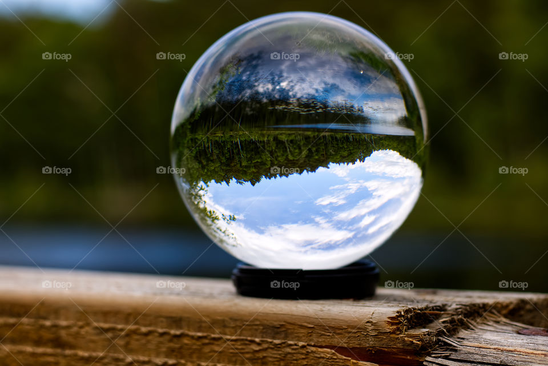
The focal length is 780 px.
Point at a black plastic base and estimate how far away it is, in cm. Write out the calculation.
Position in the image: (307, 282)
Opposite edges: (234, 283), (378, 281)
Size in the image = √((378 - 234)² + (283 - 281)²) = 144 px
True size ≈ 4.5 cm
Depth = focal length × true size / size in the image = 780 × 4.5 / 144 = 24.4 cm
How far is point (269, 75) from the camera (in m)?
0.232
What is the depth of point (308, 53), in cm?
23.4
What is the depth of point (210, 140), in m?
0.235
